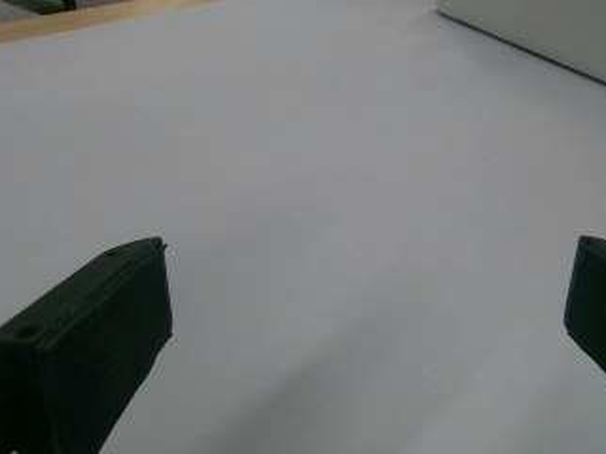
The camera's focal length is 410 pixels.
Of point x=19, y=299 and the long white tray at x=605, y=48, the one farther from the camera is the long white tray at x=605, y=48.
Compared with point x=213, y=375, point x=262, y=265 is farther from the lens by 1.4 inches.
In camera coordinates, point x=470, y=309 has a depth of 6.8 inches.
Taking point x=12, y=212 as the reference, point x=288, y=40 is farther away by 5.8 inches.
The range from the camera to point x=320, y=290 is 7.0 inches.
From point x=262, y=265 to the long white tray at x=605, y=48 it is 12.8 inches.
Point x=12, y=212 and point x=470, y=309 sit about 8.5 inches from each other.
